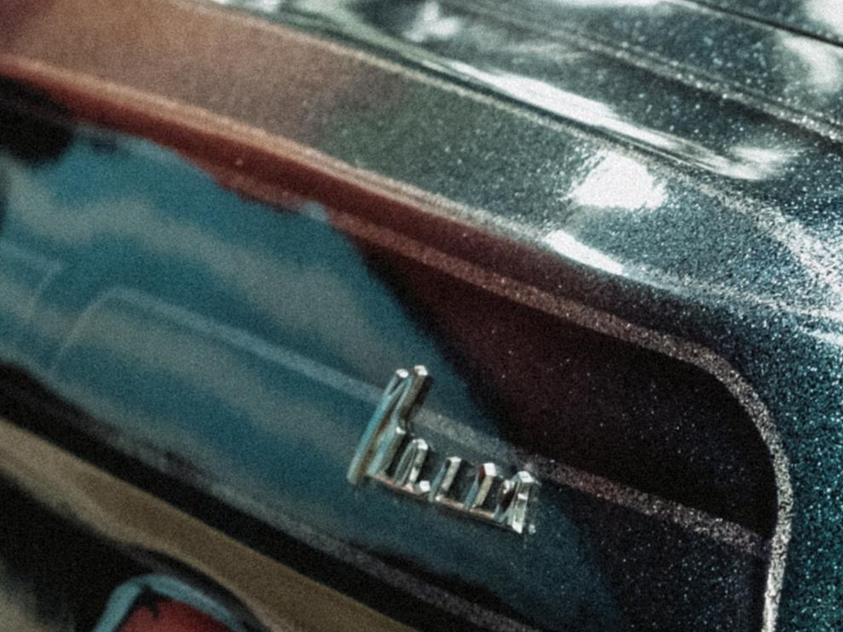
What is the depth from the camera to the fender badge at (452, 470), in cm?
170.0
